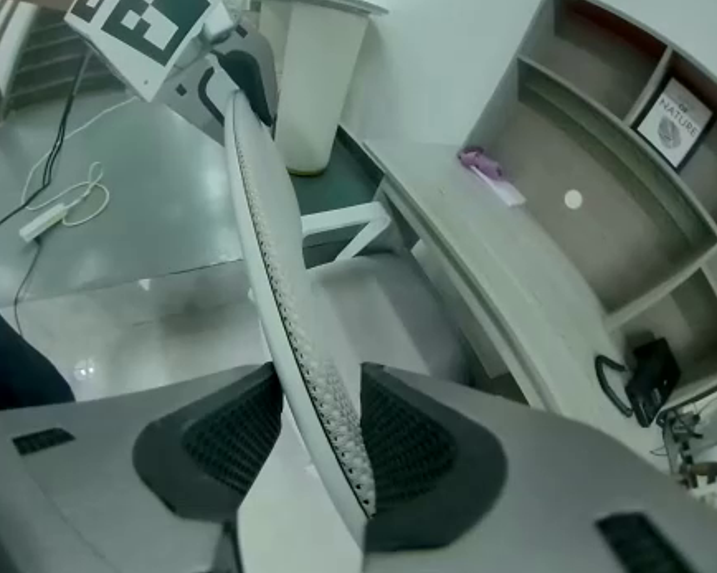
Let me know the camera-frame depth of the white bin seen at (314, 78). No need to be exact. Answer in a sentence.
The camera is separated from the white bin seen at (314, 78) by 73 cm.
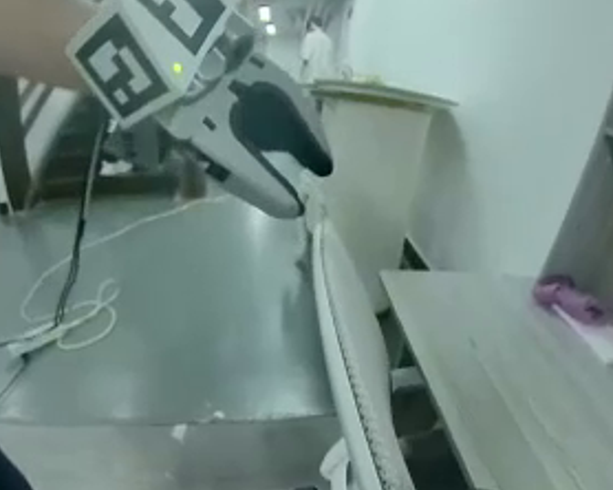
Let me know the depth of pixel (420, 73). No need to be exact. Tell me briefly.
The camera is separated from pixel (420, 73) by 165 cm.
